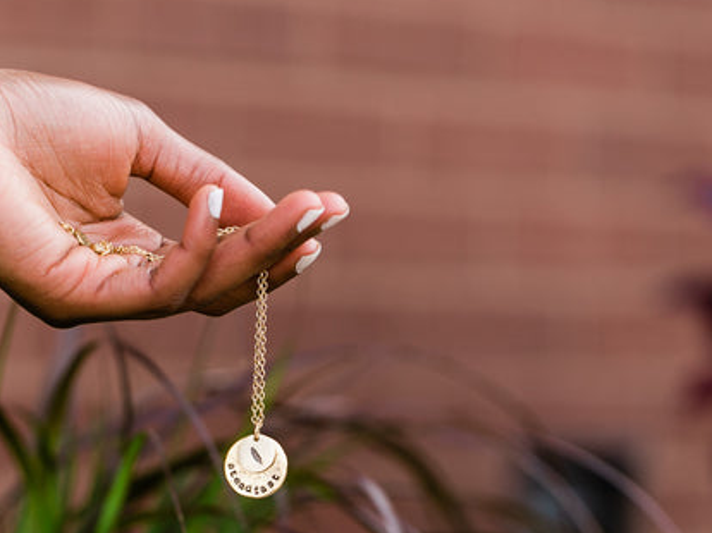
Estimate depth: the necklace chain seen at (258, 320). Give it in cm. Its depth is about 61.5 centimeters.
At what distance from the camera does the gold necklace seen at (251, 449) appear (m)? Roughly 0.624 meters.
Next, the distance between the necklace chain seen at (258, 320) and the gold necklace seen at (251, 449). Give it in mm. ~40 millimeters
